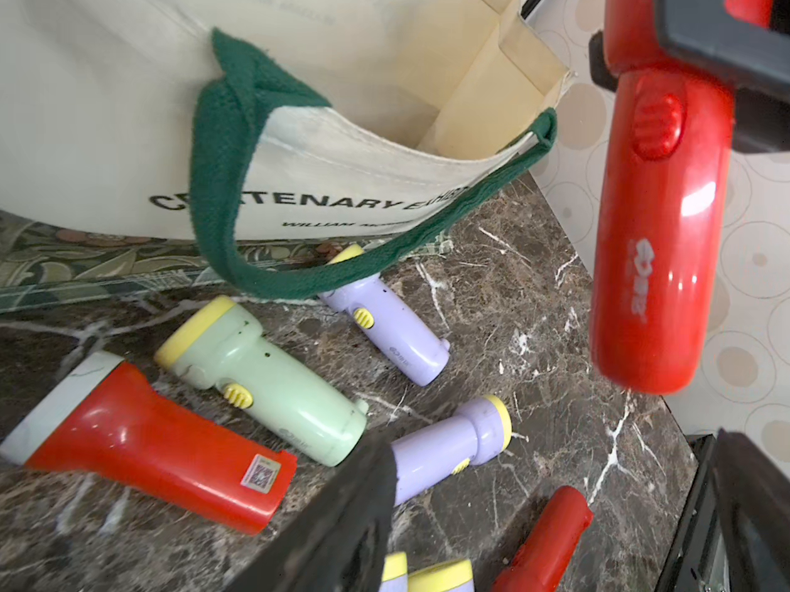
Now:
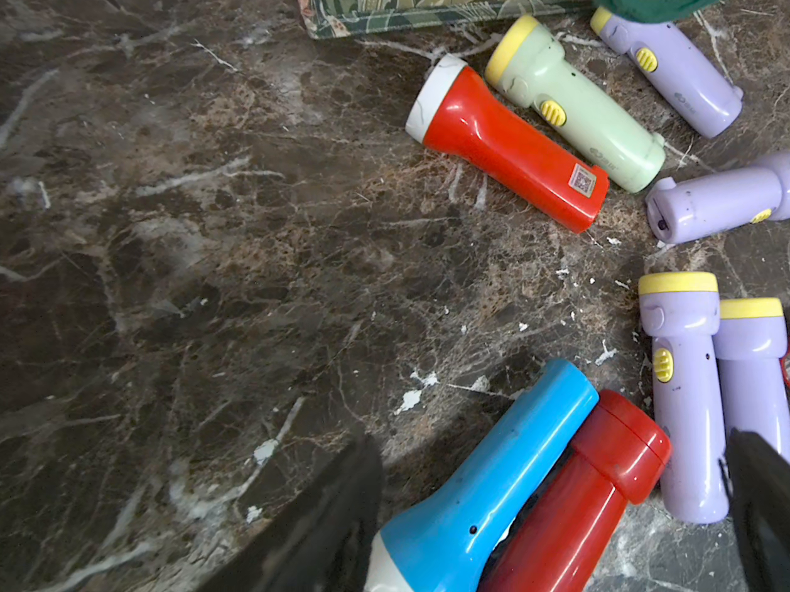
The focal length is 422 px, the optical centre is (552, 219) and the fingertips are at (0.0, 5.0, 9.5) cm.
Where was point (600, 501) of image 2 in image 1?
out of view
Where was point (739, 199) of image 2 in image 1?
[439, 455]
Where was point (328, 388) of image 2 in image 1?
out of view
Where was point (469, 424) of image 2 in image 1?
out of view
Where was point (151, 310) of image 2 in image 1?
out of view
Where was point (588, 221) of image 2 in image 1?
[264, 519]
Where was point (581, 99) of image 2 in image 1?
[273, 378]
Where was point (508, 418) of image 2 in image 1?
out of view
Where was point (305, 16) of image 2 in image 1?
out of view
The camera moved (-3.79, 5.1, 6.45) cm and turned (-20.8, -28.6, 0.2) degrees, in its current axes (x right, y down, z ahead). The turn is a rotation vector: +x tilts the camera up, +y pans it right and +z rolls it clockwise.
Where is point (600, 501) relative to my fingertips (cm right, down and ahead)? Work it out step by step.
In image 1: out of view, so can't triangulate
Estimated depth ~ 19.9 cm
Right of the camera ~ 2.3 cm
Down from the camera ~ 12.5 cm
Offset = (right, down, depth) - fingertips = (2.3, 12.5, 19.9) - (0.0, 5.0, 9.5) = (2.3, 7.5, 10.4) cm
Between the fingers? no
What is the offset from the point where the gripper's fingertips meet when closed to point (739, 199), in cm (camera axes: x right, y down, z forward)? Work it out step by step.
In image 1: (439, 455)
Lens distortion: small
Without the rotation = (439, 455) rotated by (20.8, 28.6, -0.2) degrees = (658, 279)
Shift in x = 658 - 739 = -81 px
Pixels from centre = 658 - 552 = 106 px
Depth = (focal length * move right - pixels from centre * move ahead) / shift = (422 * (-3.79) - 106 * 6.45) / (-81) = (-1599.38 - 683.7) / (-81) = -2283.08 / (-81) = 28.2 cm
Right of the camera = (x - centre x) * depth / focal length = (739 - 552) * 28.2 / 422 = 12.5 cm
Down from the camera = (y - centre y) * depth / focal length = (199 - 219) * 28.2 / 422 = -1.3 cm
Offset = (right, down, depth) - fingertips = (12.5, -1.3, 28.2) - (0.0, 5.0, 9.5) = (12.5, -6.3, 18.7) cm
Between the fingers? no
